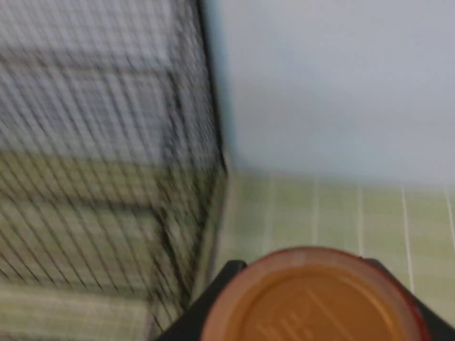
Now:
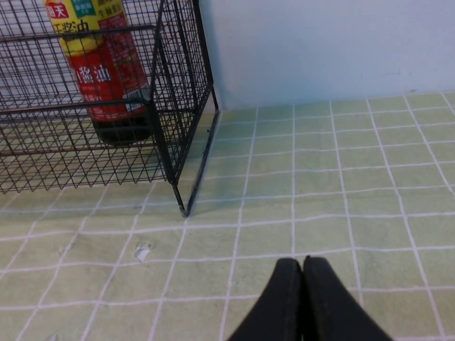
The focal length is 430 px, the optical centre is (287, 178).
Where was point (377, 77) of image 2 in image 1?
[424, 171]
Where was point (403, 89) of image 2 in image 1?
[451, 185]
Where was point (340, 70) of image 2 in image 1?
[382, 159]
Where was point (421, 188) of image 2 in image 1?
out of view
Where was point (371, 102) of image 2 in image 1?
[409, 196]
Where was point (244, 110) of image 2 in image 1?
[259, 179]
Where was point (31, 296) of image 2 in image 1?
out of view
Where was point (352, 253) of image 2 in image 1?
out of view
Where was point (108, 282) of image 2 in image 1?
out of view
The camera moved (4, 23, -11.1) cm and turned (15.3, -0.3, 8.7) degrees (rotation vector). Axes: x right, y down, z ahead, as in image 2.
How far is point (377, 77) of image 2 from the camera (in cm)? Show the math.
In image 1: (424, 171)
Lens distortion: small
Corrected for the turn = (424, 171) rotated by (-15.3, 0.3, -8.7) degrees = (436, 266)
Parallax in y = 266 - 77 = 189 px
Pixels from centre = 266 - 178 = 88 px
Depth = (focal length × move down - pixels from centre × move ahead) / parallax = (430 × 23 - 88 × (-11.1)) / 189 = (9890 - (-976.8)) / 189 = 10866.8 / 189 = 57.5 cm
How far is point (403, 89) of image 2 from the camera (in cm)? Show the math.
In image 1: (451, 185)
Lens distortion: small
Corrected for the turn = (451, 185) rotated by (-15.3, 0.3, -8.7) degrees = (467, 276)
Parallax in y = 276 - 89 = 187 px
Pixels from centre = 276 - 178 = 98 px
Depth = (focal length × move down - pixels from centre × move ahead) / parallax = (430 × 23 - 98 × (-11.1)) / 187 = (9890 - (-1087.8)) / 187 = 10977.8 / 187 = 58.7 cm
